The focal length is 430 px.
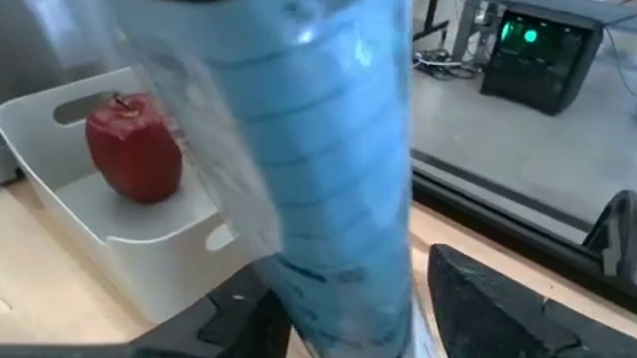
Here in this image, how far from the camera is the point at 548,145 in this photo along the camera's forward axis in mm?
2213

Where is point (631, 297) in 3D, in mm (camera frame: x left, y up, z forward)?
(-212, -81, 284)

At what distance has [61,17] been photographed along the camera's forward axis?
0.340 meters

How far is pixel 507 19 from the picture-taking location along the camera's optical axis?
8.150ft

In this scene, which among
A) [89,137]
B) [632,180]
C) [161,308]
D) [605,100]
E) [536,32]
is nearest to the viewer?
[161,308]

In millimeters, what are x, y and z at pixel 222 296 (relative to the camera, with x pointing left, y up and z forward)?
(17, -21, 75)

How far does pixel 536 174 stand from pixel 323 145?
218.8cm

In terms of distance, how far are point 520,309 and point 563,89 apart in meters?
2.776

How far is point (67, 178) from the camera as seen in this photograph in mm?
351

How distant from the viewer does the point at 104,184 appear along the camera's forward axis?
1.172 ft

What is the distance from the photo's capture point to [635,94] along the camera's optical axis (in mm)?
2807

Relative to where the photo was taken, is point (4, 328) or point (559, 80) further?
point (559, 80)

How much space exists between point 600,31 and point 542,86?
1.285 feet

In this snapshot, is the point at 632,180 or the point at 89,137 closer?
the point at 89,137

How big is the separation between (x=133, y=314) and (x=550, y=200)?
191.4cm

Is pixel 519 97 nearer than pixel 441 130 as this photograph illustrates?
No

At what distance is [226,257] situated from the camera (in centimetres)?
25.0

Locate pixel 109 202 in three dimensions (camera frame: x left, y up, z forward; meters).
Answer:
(0.166, -0.019, 0.341)

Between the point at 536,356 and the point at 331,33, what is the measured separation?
0.052m

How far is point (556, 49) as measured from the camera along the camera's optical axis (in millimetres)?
2375

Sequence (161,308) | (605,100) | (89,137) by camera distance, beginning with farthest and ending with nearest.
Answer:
(605,100) > (89,137) > (161,308)

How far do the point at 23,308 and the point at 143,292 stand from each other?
91 millimetres

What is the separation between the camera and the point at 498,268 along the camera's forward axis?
307mm
